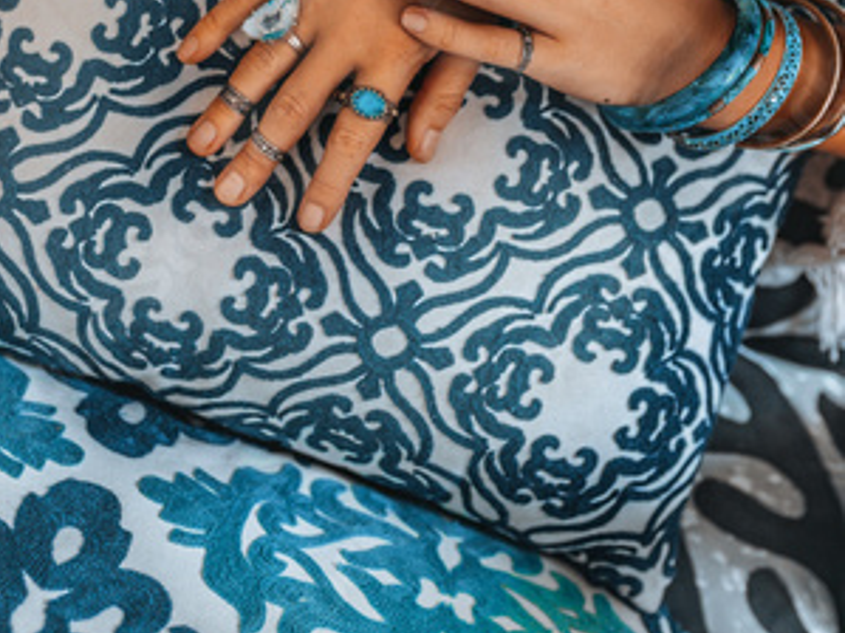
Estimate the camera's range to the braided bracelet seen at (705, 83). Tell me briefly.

The camera is separated from the braided bracelet seen at (705, 83) by 518 millimeters.

